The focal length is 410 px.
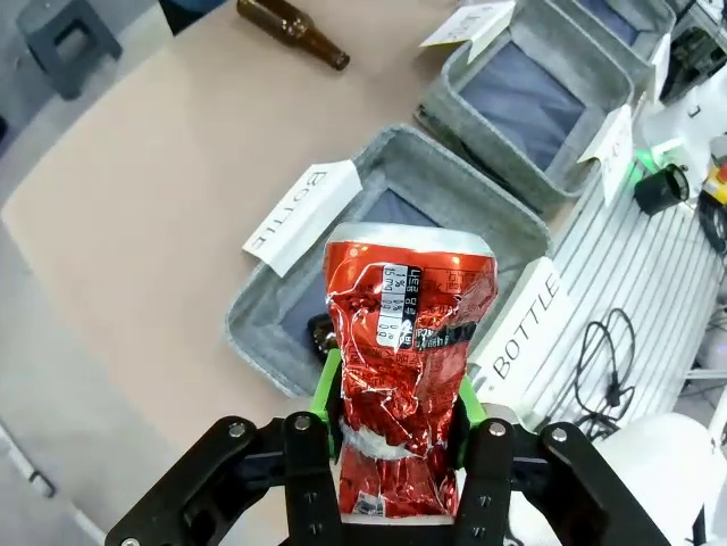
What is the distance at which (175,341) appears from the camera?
0.44m

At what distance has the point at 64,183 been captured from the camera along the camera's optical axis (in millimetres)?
445

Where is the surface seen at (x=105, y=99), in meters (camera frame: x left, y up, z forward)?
(0.370, 0.256, 0.468)

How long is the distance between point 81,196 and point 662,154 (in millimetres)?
1069

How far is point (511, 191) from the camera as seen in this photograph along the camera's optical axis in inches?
19.39

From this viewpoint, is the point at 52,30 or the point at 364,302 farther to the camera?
the point at 52,30

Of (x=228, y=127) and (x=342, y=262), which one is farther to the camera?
(x=228, y=127)

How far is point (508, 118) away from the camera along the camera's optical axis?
0.54m

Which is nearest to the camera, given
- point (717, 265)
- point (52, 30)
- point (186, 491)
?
point (186, 491)

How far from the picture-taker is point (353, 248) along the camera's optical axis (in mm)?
102

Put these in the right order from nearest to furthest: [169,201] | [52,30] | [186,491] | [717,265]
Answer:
[186,491]
[169,201]
[717,265]
[52,30]

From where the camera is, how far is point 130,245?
44.7 centimetres

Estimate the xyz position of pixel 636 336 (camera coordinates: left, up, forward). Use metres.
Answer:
(-0.527, -0.110, 0.669)

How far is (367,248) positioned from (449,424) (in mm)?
59

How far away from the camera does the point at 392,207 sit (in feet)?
1.60

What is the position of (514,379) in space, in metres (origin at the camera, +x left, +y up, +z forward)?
(-0.152, -0.101, 0.390)

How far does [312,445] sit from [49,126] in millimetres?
1945

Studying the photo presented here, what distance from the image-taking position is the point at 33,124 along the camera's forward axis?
4.282ft

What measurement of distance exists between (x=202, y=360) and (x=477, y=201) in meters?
0.36

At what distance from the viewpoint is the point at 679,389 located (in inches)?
26.43

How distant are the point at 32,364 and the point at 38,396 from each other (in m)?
0.12

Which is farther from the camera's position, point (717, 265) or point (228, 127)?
point (717, 265)

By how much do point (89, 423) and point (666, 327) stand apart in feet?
5.57
